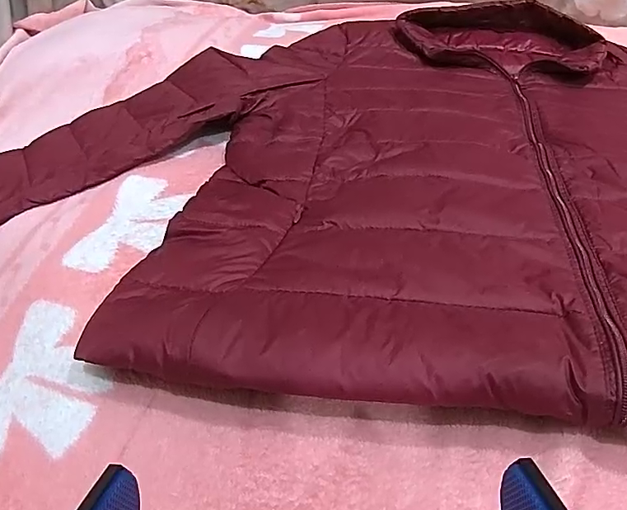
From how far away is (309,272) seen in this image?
26.7cm

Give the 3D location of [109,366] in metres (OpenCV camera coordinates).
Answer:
(-0.111, 0.058, 0.257)

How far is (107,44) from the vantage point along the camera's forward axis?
23.29 inches

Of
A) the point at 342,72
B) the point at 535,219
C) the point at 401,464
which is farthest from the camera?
the point at 342,72

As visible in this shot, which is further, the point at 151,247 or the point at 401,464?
the point at 151,247

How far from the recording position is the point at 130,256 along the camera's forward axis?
328 mm

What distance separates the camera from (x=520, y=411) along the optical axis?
0.193 m

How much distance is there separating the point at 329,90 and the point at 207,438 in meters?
0.370

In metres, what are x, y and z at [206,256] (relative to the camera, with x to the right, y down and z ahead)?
(-0.062, 0.000, 0.293)

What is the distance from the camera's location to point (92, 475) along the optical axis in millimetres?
207

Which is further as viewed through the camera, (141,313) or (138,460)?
(141,313)

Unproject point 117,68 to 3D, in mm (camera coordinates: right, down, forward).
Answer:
(-237, -236, 568)

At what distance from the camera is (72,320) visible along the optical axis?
0.944 ft

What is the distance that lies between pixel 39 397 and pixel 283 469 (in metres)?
0.146

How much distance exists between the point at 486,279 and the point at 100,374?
0.208m

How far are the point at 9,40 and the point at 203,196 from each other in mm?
581

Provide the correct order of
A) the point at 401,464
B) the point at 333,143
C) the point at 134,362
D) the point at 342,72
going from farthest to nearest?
1. the point at 342,72
2. the point at 333,143
3. the point at 134,362
4. the point at 401,464

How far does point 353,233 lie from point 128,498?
0.702 ft

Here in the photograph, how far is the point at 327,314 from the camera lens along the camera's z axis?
0.231 metres

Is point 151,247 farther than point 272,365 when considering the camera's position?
Yes

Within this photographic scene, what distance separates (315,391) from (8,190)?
0.390 meters

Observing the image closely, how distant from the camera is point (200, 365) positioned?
220 mm

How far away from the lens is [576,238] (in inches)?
10.92
